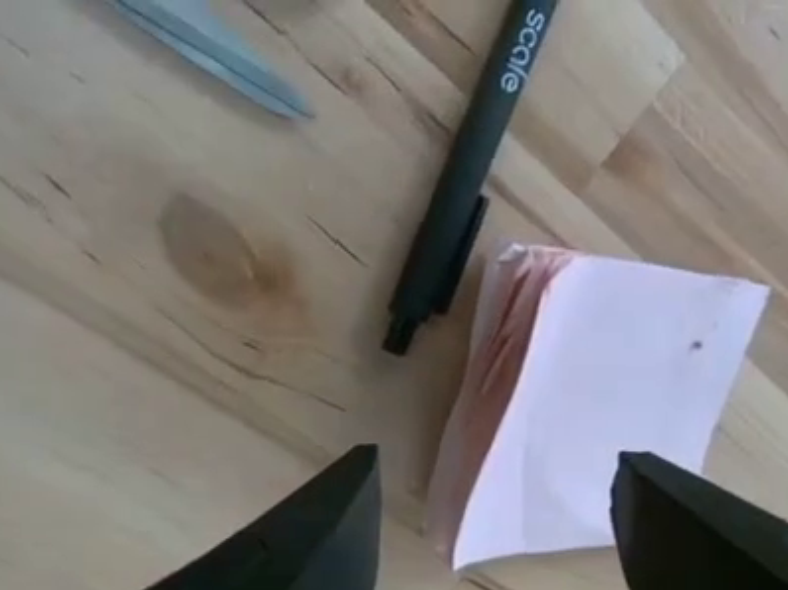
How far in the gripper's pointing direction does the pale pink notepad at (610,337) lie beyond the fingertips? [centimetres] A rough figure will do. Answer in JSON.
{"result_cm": 4}
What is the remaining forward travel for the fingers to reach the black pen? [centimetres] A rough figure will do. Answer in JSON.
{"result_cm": 5}
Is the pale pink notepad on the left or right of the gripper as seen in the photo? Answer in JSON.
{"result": "right"}
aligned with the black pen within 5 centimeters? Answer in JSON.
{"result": true}
